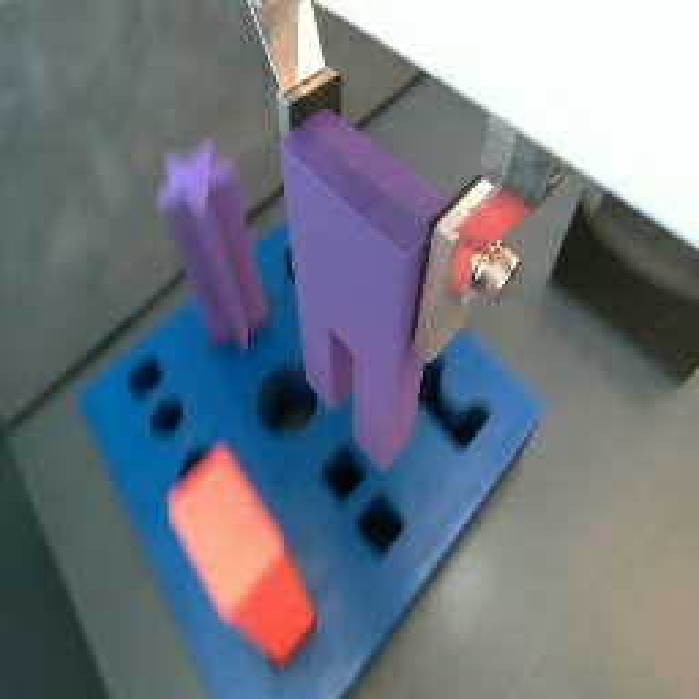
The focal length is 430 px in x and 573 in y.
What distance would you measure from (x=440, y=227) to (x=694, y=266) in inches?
15.10

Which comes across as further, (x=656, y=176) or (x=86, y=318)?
(x=86, y=318)

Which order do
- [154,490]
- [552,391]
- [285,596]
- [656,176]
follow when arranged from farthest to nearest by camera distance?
[552,391], [154,490], [285,596], [656,176]

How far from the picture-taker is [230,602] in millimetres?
141

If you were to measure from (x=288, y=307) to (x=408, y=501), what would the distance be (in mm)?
141

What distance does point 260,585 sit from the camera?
148mm

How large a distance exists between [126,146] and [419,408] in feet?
1.012

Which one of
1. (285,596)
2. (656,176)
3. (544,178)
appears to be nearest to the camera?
(656,176)

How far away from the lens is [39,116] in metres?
0.345

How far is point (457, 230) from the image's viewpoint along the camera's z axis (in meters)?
0.108

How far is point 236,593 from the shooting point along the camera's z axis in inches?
5.59

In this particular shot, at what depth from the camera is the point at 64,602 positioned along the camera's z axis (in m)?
0.283

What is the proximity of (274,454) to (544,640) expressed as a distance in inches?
7.47

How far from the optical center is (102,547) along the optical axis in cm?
30.3

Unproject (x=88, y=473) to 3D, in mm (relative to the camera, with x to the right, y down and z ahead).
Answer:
(-195, 70, 328)

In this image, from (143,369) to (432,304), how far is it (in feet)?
0.857

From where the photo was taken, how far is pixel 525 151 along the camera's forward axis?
97mm

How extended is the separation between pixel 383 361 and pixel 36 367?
33.8cm

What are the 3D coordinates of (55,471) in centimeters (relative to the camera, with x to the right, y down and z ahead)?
(-22.3, 7.0, 33.1)

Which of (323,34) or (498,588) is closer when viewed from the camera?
(498,588)

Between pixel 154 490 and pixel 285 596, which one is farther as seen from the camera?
pixel 154 490

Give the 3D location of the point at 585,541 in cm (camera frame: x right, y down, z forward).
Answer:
(16.6, 9.6, 28.8)

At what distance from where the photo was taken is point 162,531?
256 mm
